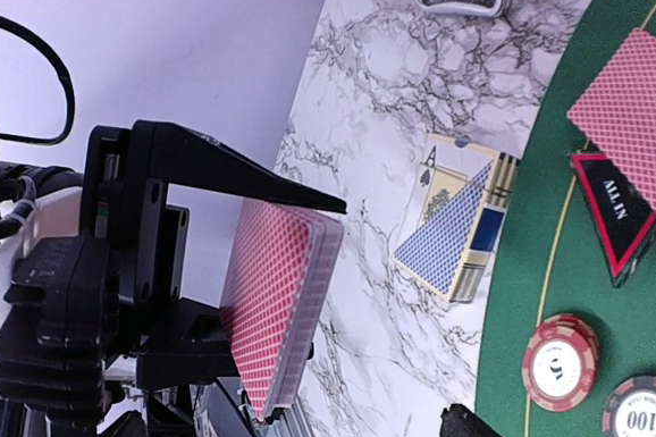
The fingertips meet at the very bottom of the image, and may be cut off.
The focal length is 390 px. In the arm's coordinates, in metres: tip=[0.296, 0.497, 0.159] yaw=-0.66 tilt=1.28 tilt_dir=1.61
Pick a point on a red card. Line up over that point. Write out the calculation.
Red card: pixel (620, 111)
Where the gripper would land: (549, 387)
Gap right in the image: about 0.068 m
Gap up in the image: about 0.111 m
Image right, in the arm's axes = (cos(yaw), sin(yaw)) = (cos(-0.66), sin(-0.66)) = (0.790, -0.613)
Image up, in the arm's axes = (-sin(yaw), cos(yaw)) = (0.613, 0.790)
Move = gap right * image right + gap up * image up = 0.068 * (0.790, -0.613) + 0.111 * (0.613, 0.790) = (0.122, 0.046) m
Target = tip + move = (0.296, 0.497) + (0.122, 0.046) = (0.418, 0.543) m
Length of the move = sqrt(0.122^2 + 0.046^2) = 0.130 m
Already lined up (within 0.02 m)? 0.130 >= 0.02, so no
